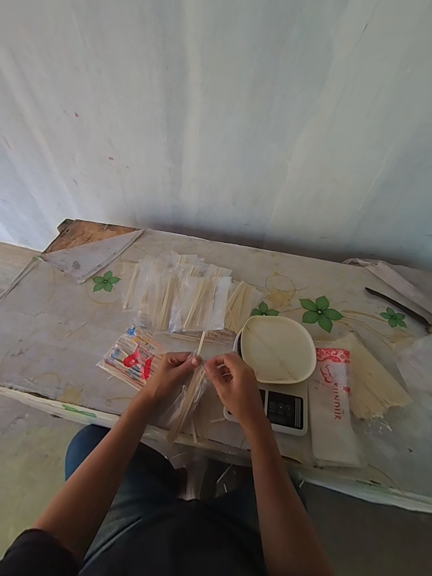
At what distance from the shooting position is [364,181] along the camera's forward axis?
716 mm

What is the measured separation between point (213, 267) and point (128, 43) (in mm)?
605

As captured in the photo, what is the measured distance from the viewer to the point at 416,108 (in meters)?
0.557

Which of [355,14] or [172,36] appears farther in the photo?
[172,36]

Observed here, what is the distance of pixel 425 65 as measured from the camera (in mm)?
505

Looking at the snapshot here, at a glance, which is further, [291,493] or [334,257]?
[334,257]

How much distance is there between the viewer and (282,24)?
0.510m

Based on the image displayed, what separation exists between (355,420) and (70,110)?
113.8 cm

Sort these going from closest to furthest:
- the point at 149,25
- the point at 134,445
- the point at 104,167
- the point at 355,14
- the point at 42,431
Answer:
the point at 134,445, the point at 355,14, the point at 149,25, the point at 104,167, the point at 42,431

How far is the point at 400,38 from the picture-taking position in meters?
0.488

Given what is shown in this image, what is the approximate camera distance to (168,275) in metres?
0.651

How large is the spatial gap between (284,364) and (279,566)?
0.282m

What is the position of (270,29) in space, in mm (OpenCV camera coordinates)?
(122, -575, 521)

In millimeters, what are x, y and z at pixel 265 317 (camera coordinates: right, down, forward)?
(115, 67, 539)

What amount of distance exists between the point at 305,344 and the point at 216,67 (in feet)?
2.320

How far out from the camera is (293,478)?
90.8 cm

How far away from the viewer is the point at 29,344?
0.543 metres

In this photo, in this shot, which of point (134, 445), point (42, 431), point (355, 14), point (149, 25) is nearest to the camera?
point (134, 445)

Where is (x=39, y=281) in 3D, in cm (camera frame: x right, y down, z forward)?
(-49.8, -1.9, 66.3)

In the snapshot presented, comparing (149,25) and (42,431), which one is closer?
(149,25)

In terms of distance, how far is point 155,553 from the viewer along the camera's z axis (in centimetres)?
26.2

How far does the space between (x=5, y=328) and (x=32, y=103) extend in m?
0.731

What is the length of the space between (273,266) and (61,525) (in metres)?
0.674
